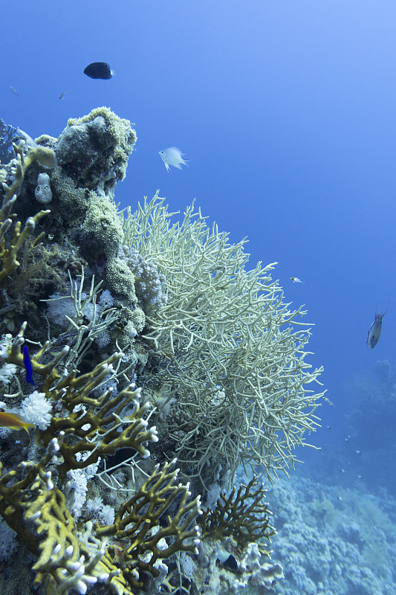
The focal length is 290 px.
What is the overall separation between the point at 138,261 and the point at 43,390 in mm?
1892

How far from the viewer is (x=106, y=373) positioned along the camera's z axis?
1910 millimetres

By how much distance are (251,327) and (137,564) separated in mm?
2689

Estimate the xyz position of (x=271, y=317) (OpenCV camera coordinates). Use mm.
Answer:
(960, 257, 3840)

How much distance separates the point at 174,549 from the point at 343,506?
18.8 meters

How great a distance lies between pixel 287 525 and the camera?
1055cm

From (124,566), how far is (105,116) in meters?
3.83

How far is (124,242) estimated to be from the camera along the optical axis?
4.19 metres

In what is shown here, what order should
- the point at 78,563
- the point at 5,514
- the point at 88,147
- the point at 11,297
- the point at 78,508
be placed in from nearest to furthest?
1. the point at 78,563
2. the point at 5,514
3. the point at 78,508
4. the point at 11,297
5. the point at 88,147

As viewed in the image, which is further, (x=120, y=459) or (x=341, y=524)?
(x=341, y=524)

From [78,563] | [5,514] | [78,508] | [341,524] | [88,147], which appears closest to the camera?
[78,563]

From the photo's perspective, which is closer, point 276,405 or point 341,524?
point 276,405

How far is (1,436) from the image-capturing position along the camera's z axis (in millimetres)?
1976

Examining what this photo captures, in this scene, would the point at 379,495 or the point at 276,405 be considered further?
the point at 379,495

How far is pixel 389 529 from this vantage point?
15.0 metres

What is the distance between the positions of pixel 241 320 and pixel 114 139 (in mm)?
2492

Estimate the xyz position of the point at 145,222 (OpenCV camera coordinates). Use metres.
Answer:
(-0.79, -1.12, 4.38)

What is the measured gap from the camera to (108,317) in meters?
2.70

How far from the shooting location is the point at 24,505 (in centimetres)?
162

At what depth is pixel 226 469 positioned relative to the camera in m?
4.28

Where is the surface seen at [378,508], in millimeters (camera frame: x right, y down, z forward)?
(10604, 12371, 17281)

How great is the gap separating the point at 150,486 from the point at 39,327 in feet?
7.17

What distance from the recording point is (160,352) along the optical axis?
12.2ft
